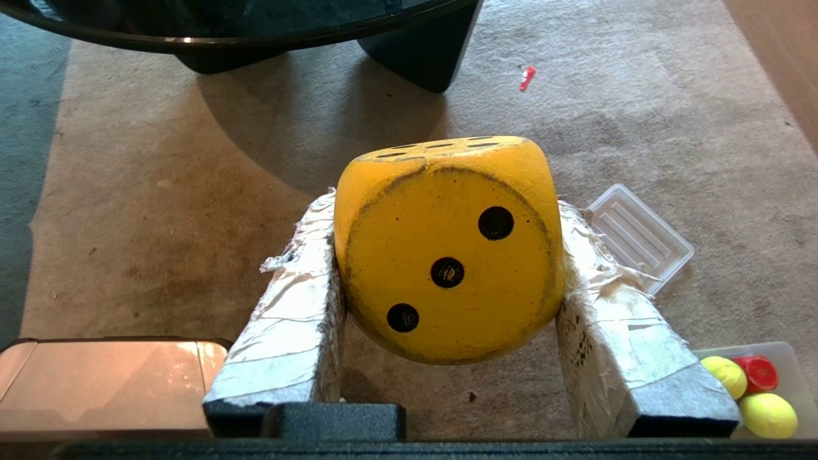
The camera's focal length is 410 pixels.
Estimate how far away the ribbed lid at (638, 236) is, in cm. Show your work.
Actual span: about 18.9 cm
Opposite edges: (599, 196), (675, 274)
Span in pixels = sqrt((675 - 599)^2 + (274 - 196)^2) = 109 px
Distance from the camera = focal length * actual span / span in pixels = 410 * 18.9 / 109 = 71.1 cm
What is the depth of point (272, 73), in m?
0.950
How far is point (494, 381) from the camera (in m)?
0.695
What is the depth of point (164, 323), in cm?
74.9
